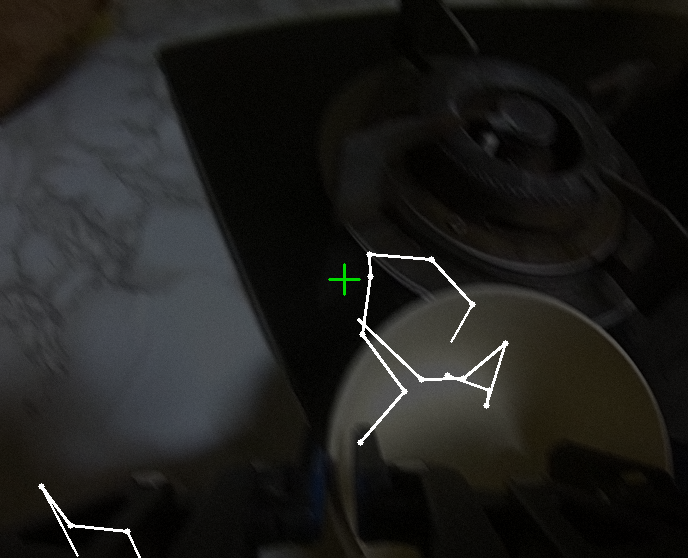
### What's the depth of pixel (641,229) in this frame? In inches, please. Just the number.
10.1

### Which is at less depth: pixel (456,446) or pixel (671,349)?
pixel (456,446)

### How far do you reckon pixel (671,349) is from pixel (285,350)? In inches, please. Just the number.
7.8

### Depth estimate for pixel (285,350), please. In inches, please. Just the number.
8.8

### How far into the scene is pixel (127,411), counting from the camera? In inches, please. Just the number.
8.0

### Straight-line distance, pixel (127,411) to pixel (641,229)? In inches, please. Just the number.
10.5

